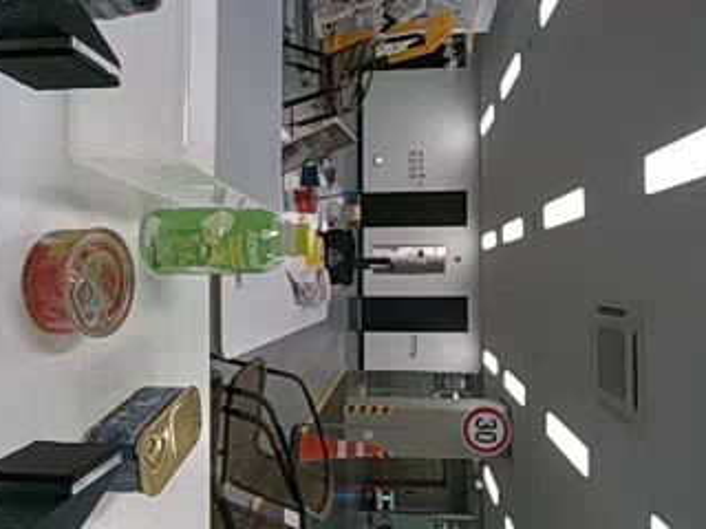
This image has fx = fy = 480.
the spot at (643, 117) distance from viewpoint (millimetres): 3198
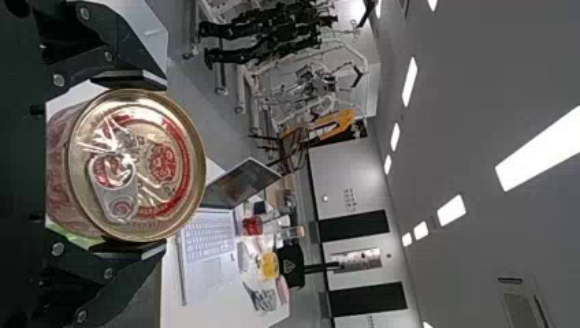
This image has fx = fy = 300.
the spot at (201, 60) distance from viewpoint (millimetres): 2947
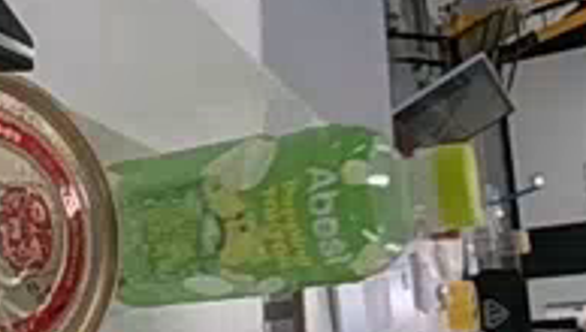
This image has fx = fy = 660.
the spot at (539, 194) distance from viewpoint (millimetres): 6578
